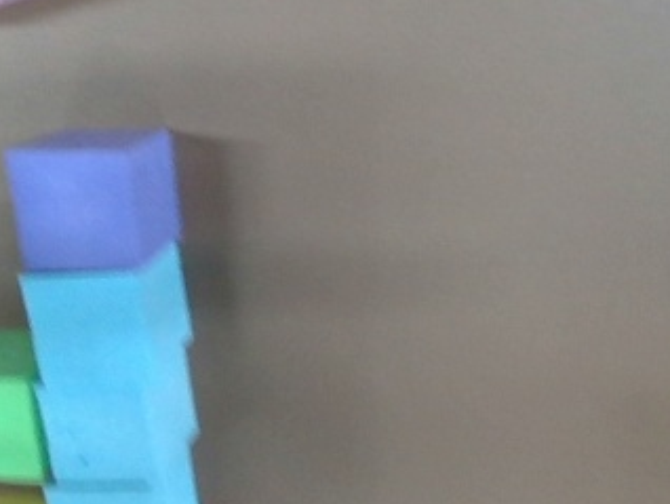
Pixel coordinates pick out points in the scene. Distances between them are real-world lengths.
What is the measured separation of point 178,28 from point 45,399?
7.93 inches

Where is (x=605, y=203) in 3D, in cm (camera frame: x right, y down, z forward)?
(14.2, -2.5, 41.6)

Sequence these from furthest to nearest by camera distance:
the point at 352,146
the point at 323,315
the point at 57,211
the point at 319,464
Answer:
the point at 319,464
the point at 323,315
the point at 352,146
the point at 57,211

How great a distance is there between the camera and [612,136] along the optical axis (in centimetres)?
40.5

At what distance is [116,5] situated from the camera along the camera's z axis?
0.430m

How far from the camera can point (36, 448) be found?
445mm

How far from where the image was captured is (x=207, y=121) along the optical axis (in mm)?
441

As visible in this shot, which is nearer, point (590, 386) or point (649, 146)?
point (649, 146)

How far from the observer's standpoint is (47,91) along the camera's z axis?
451mm

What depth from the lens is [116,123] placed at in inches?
17.72

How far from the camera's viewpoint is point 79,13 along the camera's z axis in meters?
0.435

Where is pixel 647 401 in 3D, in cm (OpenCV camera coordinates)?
(17.7, 8.5, 44.5)

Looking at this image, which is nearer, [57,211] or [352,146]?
[57,211]

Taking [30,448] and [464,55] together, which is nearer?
[464,55]

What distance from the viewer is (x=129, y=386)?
0.426 meters

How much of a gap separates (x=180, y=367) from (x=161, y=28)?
0.186 meters

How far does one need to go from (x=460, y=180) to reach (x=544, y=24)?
0.294ft

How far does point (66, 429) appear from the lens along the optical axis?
439mm

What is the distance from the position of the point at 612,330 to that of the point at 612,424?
0.059 metres

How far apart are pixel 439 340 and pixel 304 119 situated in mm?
143

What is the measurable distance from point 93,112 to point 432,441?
0.263m

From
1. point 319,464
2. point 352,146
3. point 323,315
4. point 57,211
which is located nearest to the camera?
point 57,211

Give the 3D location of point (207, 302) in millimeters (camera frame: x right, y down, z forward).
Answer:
(-71, 29, 474)
